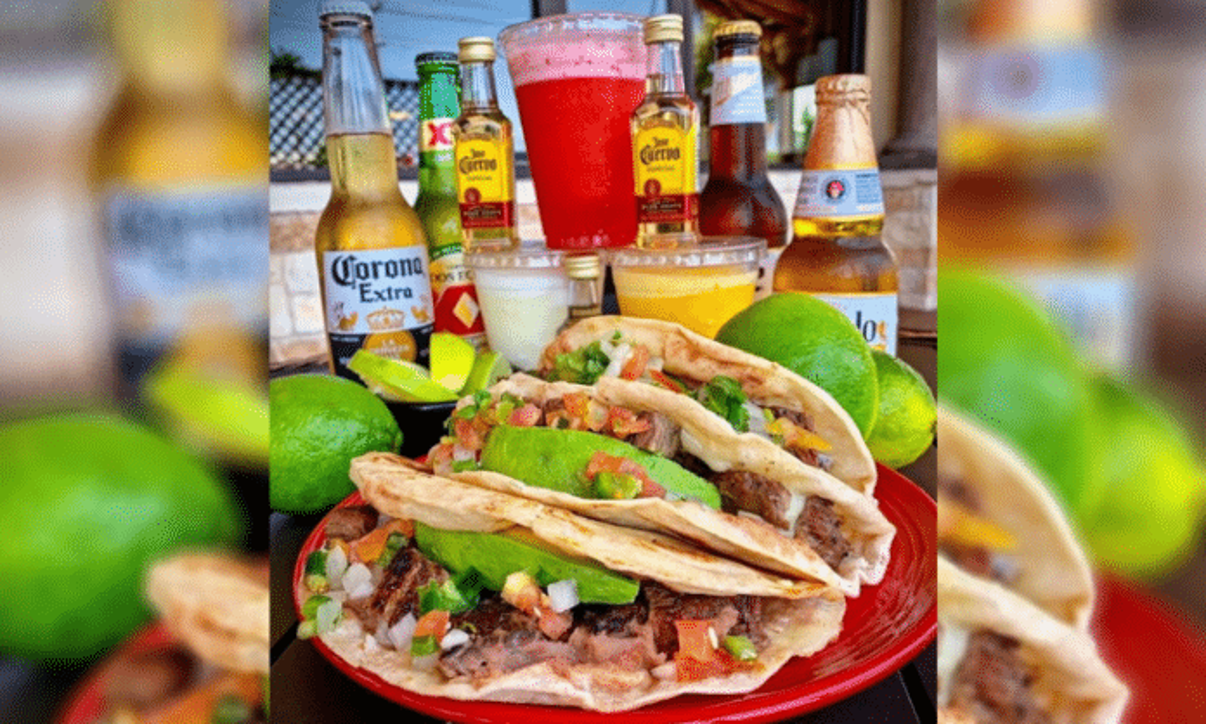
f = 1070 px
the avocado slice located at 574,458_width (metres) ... 0.023
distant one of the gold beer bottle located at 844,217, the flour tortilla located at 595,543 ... gold beer bottle
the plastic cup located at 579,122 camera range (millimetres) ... 610
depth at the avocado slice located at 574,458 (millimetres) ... 378
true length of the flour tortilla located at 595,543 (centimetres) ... 17.8
